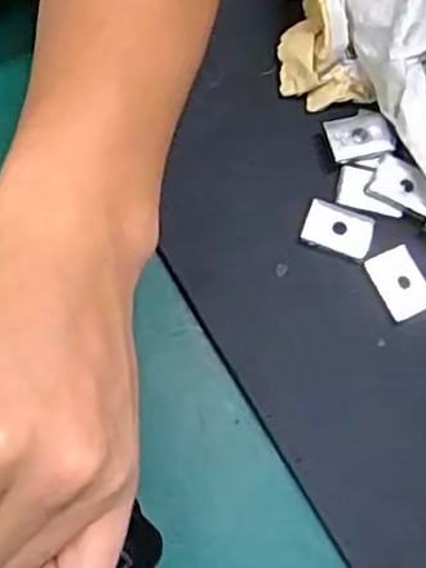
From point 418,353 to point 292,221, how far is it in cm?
7.4

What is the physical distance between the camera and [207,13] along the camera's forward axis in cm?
28.4

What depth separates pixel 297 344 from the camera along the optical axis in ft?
1.013

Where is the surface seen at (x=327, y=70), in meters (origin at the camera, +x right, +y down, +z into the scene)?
(0.051, -0.096, 0.324)

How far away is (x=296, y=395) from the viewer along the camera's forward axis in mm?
303

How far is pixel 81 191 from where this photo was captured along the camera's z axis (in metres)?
0.221

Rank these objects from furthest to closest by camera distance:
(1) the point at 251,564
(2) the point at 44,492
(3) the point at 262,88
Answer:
1. (3) the point at 262,88
2. (1) the point at 251,564
3. (2) the point at 44,492

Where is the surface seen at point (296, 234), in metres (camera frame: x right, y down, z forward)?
(0.036, -0.022, 0.317)

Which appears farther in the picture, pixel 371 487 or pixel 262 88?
pixel 262 88

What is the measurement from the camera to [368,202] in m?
0.319

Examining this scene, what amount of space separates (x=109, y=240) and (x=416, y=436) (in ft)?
0.502

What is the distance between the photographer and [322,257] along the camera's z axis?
1.037ft

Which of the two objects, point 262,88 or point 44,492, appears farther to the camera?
point 262,88

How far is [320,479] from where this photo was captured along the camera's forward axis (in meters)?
0.296

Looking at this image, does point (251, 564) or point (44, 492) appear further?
point (251, 564)

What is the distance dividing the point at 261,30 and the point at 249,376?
6.39 inches

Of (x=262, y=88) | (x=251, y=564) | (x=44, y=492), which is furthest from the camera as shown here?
(x=262, y=88)

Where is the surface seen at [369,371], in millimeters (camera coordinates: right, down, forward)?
(63, 34, 308)

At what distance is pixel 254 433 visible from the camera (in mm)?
300

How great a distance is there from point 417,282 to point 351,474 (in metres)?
0.082

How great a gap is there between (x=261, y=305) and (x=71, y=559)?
0.134 meters

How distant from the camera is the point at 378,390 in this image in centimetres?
30.6
